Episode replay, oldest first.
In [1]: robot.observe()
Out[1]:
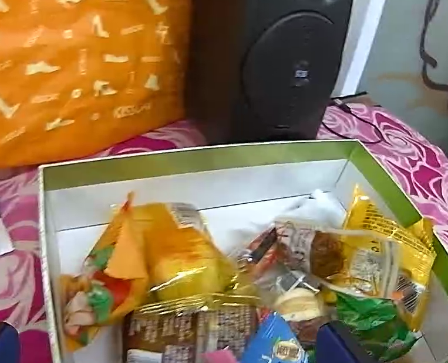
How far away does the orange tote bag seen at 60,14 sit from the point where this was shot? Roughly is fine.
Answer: Approximately 25 cm.
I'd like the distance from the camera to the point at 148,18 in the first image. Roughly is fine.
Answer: Approximately 31 cm.
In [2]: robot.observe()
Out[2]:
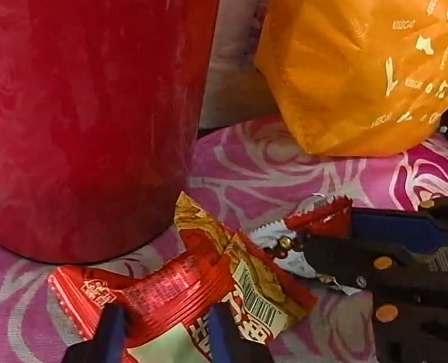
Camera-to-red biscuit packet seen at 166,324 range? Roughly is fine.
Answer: Approximately 12 cm.
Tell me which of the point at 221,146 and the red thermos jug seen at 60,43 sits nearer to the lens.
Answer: The red thermos jug seen at 60,43.
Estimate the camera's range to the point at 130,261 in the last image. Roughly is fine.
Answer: Approximately 17 cm.
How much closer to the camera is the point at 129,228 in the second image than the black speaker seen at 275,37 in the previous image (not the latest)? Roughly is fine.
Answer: 11 cm.
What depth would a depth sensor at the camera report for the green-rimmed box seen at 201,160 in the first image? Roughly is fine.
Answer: Approximately 27 cm.
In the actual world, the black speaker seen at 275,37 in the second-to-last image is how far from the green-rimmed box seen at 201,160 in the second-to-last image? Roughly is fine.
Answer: Approximately 12 cm.
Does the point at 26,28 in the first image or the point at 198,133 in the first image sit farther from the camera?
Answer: The point at 198,133 in the first image.
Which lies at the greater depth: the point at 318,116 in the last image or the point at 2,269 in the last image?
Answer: The point at 318,116 in the last image.
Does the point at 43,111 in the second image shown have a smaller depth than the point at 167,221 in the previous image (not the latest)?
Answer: Yes.
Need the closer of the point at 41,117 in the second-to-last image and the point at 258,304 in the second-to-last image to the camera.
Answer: The point at 258,304 in the second-to-last image.
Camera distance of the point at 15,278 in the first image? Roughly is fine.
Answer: Approximately 22 cm.
